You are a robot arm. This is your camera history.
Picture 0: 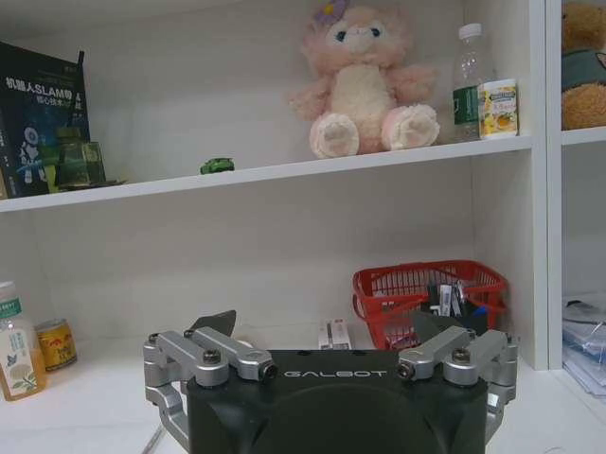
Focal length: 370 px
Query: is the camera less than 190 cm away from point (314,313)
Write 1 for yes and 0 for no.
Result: 1
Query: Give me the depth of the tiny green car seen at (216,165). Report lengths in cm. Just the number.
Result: 58.3
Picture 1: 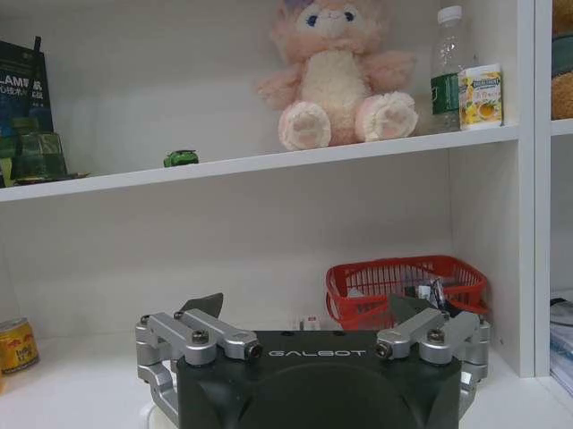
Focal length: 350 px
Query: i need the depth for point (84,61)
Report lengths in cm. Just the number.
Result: 69.0
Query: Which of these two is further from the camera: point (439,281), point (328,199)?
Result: point (328,199)
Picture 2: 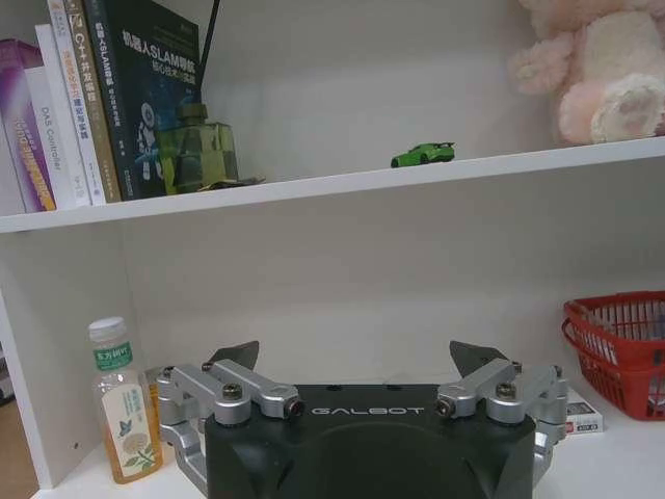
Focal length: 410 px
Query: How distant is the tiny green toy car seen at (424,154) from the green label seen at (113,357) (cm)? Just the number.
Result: 44.1
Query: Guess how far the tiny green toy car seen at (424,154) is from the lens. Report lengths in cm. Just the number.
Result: 45.0
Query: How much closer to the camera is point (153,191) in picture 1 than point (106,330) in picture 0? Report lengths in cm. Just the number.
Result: 14.6
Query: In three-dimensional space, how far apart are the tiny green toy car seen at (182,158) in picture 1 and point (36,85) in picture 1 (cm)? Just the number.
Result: 41.1
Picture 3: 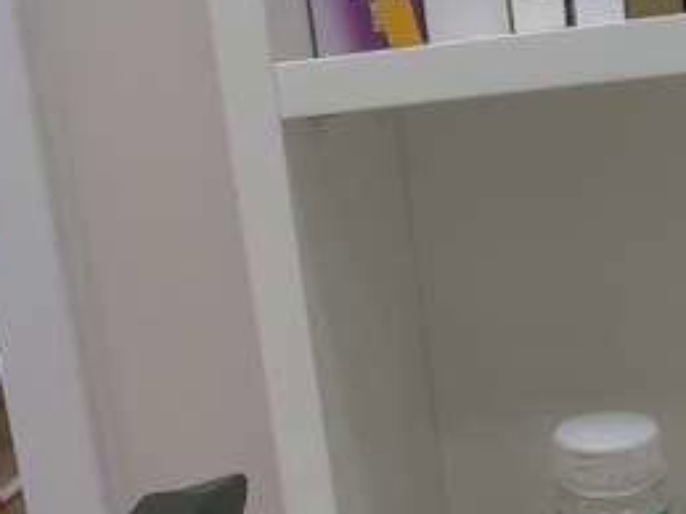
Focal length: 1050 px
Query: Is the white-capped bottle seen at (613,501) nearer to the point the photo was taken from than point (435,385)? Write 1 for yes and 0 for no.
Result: 1
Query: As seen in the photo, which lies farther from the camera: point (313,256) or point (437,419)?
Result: point (437,419)
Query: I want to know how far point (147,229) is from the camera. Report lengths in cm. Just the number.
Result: 62.7
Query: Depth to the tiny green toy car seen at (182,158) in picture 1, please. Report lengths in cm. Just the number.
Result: 51.4
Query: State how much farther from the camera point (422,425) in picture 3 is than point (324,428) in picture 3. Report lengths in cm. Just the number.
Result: 19.4
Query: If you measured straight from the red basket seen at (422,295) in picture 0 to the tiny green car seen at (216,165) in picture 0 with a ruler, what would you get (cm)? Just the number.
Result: 38.8
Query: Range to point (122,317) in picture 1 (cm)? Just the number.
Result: 78.3
